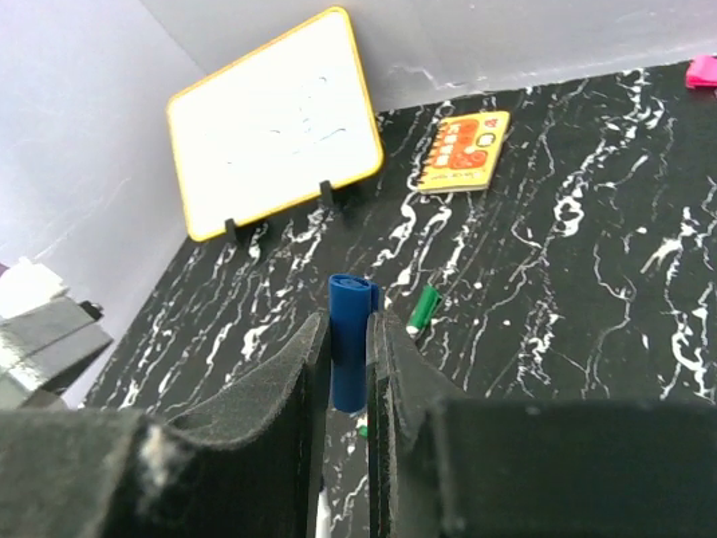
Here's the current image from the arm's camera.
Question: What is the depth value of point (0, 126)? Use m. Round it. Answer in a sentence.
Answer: In camera coordinates, point (0, 126) has a depth of 0.64 m.

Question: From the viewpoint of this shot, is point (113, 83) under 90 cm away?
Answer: Yes.

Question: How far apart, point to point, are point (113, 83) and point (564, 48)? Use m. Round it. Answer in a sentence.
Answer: Going straight from point (113, 83) to point (564, 48) covers 0.59 m.

